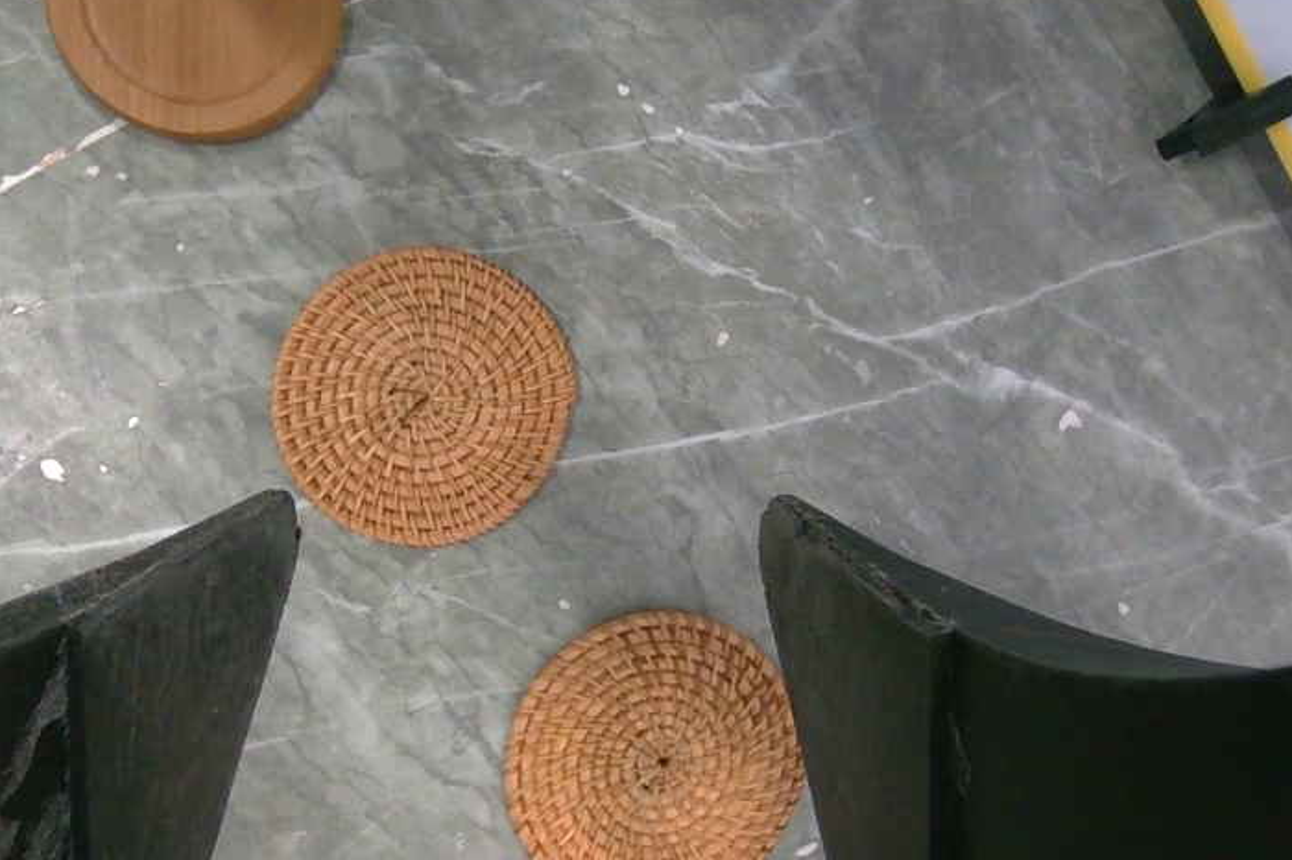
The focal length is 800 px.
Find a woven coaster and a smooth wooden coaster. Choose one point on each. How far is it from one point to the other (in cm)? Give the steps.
Woven coaster: at (425, 366), depth ≈ 26.4 cm
Smooth wooden coaster: at (198, 48), depth ≈ 25.3 cm
Offset in the image plane ≈ 12.3 cm
Depth offset = 26.4 - 25.3 = 1.1 cm
Total distance = √(offset in the image plane² + depth offset²) = √(12.3² + 1.1²) = 12.3 cm
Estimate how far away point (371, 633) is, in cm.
26.8
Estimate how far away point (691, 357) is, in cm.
28.2
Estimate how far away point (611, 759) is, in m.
0.28
